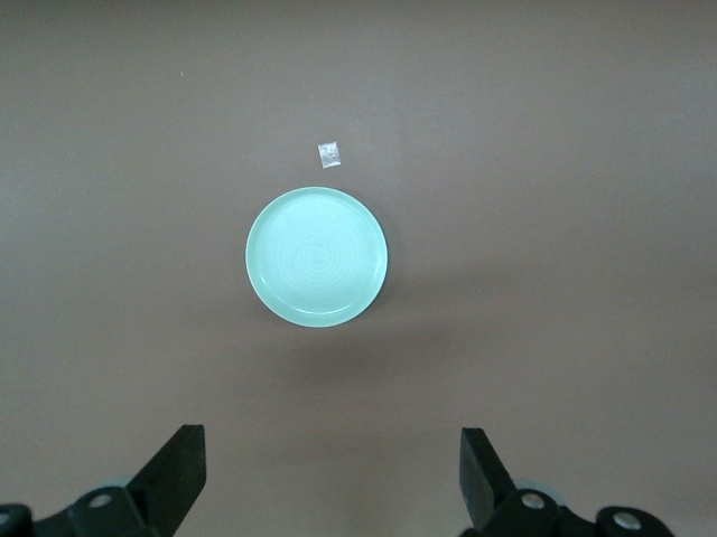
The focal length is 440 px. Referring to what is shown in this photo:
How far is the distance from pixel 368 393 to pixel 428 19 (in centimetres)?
49.8

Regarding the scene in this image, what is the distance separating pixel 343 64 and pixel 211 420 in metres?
0.520

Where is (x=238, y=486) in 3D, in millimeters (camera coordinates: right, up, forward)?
(-184, -316, 640)

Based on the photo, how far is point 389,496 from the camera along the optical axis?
64.2 cm

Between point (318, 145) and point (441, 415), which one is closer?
point (318, 145)

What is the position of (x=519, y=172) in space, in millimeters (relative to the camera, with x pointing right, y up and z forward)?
(205, 131, 565)

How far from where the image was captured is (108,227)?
57.9 centimetres

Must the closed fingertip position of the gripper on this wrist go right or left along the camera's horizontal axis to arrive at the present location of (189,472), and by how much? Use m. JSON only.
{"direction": "left", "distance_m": 0.044}

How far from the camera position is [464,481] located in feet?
0.472

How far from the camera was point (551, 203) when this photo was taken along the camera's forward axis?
571mm

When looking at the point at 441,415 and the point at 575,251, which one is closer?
the point at 575,251

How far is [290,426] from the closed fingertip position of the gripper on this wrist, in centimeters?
49.6

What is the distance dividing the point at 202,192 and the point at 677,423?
0.742 meters

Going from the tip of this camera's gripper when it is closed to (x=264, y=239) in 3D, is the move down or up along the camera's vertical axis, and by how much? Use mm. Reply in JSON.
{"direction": "up", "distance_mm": 107}

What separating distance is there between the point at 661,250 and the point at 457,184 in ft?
0.957

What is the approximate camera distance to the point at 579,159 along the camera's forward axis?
0.561 meters

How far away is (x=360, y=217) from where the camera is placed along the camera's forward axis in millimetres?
573

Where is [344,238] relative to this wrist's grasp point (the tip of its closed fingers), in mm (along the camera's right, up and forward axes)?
(-13, 108, 414)

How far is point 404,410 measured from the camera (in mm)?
619

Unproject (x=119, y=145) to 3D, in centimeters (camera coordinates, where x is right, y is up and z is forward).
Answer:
(-31.6, 16.6, 56.1)

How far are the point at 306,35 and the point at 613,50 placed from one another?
38.5cm

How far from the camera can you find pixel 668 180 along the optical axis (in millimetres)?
565

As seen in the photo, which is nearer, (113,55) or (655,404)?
(113,55)

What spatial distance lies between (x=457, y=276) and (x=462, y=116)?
20.8cm

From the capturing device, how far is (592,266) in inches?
23.00
